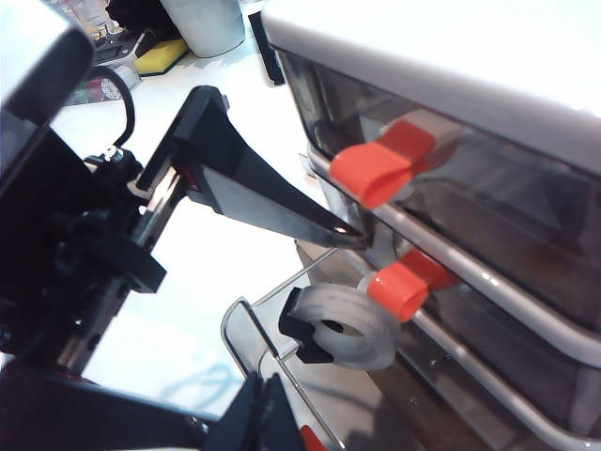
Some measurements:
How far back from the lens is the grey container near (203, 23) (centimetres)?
Approximately 84.7 centimetres
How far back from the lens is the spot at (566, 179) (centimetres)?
Approximately 7.1 centimetres
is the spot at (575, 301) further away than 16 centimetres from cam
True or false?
False
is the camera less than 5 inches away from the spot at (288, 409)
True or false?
True
